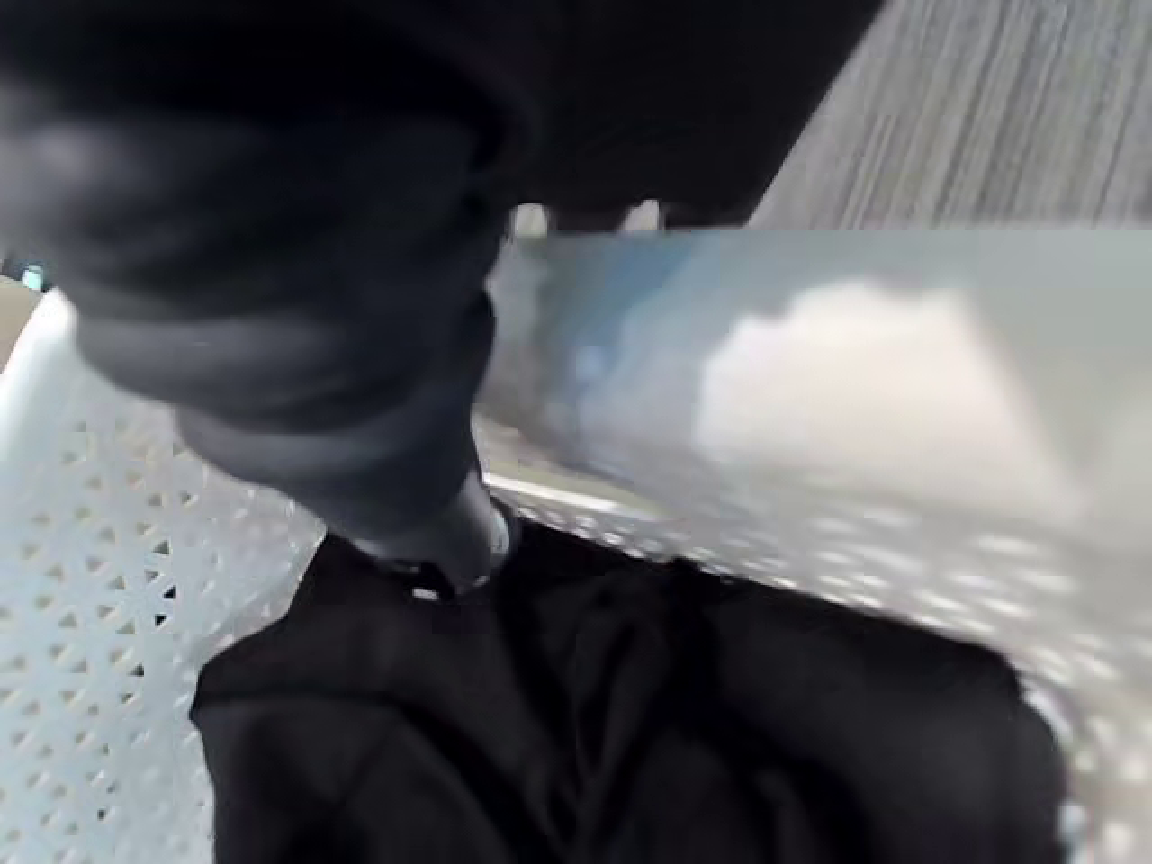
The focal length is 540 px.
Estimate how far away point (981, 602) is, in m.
0.08
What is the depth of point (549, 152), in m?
0.09
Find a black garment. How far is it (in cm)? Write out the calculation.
Pixel: (602, 710)
Edge pixels: (198, 695), (1019, 695)
Apparent span = 1019 − 198 = 821 px
True span ≈ 20.0 cm
Distance = focal length × true span ÷ apparent span = 540 × 20.0 ÷ 821 = 13.2 cm
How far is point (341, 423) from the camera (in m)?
0.06
